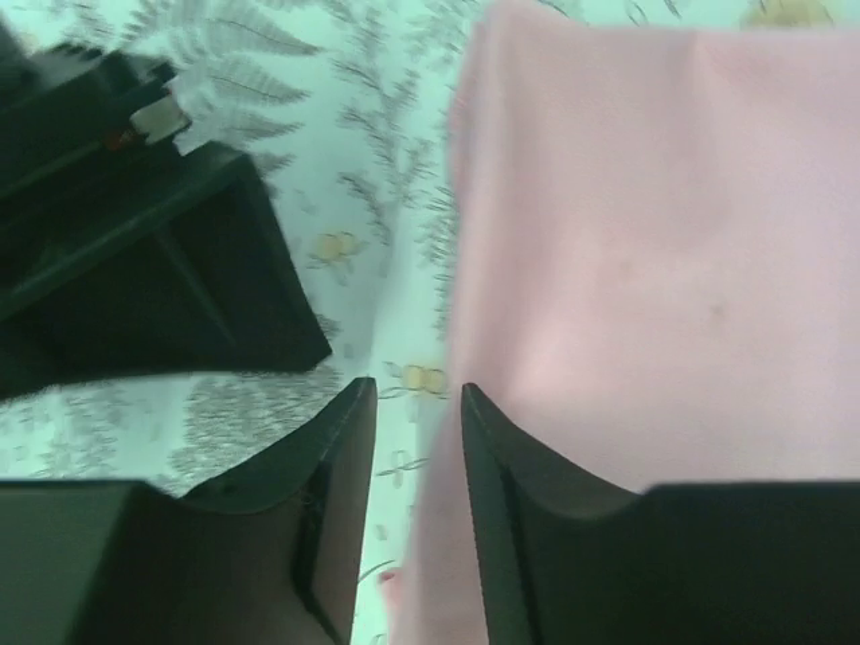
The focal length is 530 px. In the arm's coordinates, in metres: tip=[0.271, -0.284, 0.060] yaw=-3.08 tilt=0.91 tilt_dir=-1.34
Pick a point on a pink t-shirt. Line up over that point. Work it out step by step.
Pink t-shirt: pixel (645, 243)
Spot straight below the gripper: (444, 378)
Gap right in the picture ~ 0.070 m
Gap up in the picture ~ 0.047 m
Picture right, in the arm's axes = (cos(yaw), sin(yaw)) = (cos(-3.08), sin(-3.08)) = (-0.998, -0.062)
Picture up, in the arm's axes = (-sin(yaw), cos(yaw)) = (0.062, -0.998)
Move = gap right * picture right + gap up * picture up = 0.070 * (-0.998, -0.062) + 0.047 * (0.062, -0.998) = (-0.067, -0.051) m
Target = tip + move = (0.271, -0.284) + (-0.067, -0.051) = (0.204, -0.335) m
Length of the move = sqrt((-0.067)**2 + (-0.051)**2) = 0.084 m
Lined up before moving (within 0.02 m)? 0.084 >= 0.02, so no
